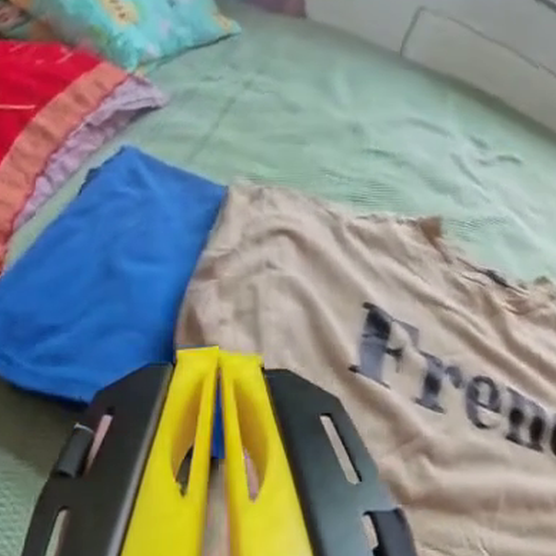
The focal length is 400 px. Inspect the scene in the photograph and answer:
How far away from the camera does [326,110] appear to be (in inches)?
44.69

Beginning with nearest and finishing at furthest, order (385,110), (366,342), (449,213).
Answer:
(366,342)
(449,213)
(385,110)

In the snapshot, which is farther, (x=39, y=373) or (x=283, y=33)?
(x=283, y=33)

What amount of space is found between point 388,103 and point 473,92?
3.182 ft

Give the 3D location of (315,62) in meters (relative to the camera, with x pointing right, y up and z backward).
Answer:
(0.153, 0.818, -1.452)

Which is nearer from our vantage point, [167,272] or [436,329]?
[167,272]

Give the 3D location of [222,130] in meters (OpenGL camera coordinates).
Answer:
(-0.120, 0.344, -0.916)

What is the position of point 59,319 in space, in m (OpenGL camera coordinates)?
(-0.243, -0.037, -0.408)

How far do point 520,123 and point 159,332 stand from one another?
7.165 ft

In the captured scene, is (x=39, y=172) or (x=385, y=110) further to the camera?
(x=385, y=110)

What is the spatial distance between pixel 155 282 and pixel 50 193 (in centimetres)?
36.7

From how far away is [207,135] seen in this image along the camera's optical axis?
89.1 centimetres

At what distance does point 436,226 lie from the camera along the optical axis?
78.5 centimetres

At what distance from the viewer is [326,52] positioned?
1593mm

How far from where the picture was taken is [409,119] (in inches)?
50.57

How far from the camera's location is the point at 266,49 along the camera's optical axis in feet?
4.699

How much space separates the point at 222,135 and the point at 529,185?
1.060 metres

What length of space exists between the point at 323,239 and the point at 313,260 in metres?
0.060

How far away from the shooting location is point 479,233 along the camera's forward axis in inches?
35.49

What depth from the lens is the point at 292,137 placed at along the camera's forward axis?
96.7 cm

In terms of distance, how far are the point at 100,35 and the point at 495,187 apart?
1.139m

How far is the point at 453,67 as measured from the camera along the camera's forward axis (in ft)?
6.559

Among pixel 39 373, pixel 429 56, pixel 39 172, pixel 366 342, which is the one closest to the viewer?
pixel 39 373
